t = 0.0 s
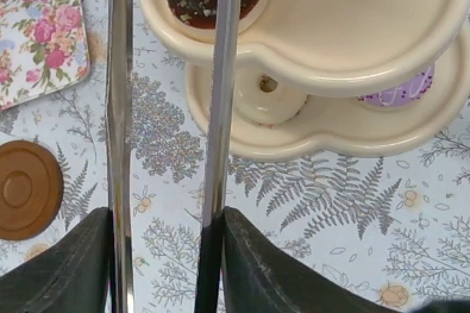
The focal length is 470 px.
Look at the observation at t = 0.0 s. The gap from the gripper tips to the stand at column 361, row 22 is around 21.2 centimeters.
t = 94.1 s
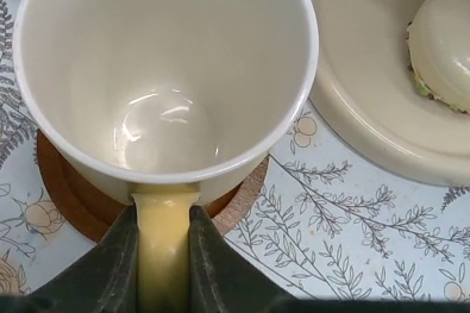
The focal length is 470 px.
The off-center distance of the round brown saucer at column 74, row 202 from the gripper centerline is 4.2 centimeters left.
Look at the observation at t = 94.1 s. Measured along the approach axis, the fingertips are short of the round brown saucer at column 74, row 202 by 4.0 centimeters.
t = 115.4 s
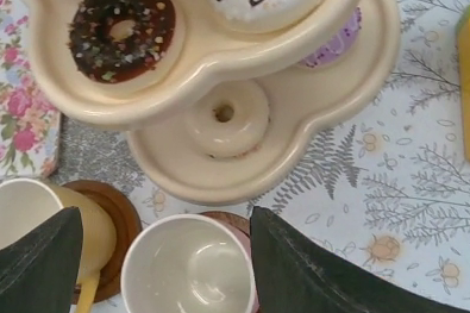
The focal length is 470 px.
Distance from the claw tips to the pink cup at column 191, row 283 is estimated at 24.3 centimeters.
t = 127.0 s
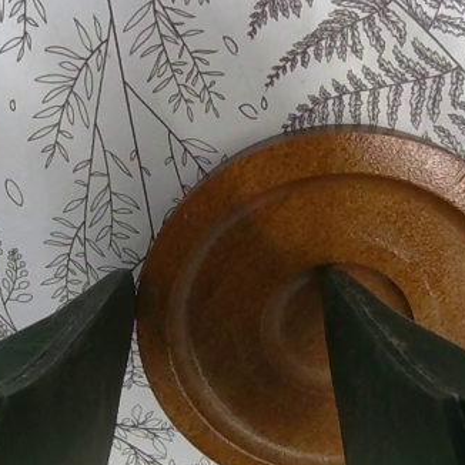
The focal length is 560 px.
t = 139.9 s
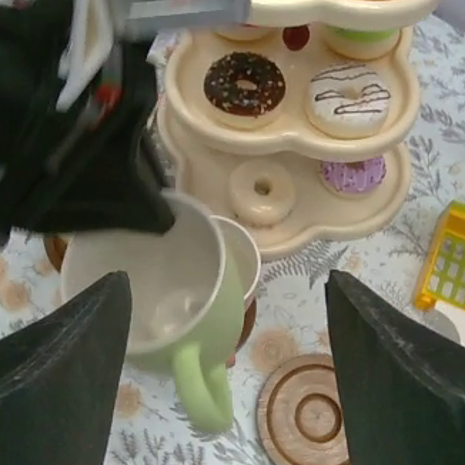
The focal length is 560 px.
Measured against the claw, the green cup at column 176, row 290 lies left.
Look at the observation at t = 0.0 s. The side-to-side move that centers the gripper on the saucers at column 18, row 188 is 16.5 centimeters left.
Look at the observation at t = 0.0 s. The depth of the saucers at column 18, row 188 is 50.8 centimeters.
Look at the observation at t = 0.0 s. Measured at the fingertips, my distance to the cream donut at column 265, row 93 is 28.5 centimeters.
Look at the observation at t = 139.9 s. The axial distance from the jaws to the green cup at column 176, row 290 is 9.0 centimeters.
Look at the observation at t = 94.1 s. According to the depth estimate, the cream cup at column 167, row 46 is 17.4 centimeters from the camera.
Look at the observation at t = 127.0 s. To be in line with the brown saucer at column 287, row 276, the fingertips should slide 1.6 centimeters right.
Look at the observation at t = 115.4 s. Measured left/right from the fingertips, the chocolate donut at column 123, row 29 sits 2.6 centimeters left.
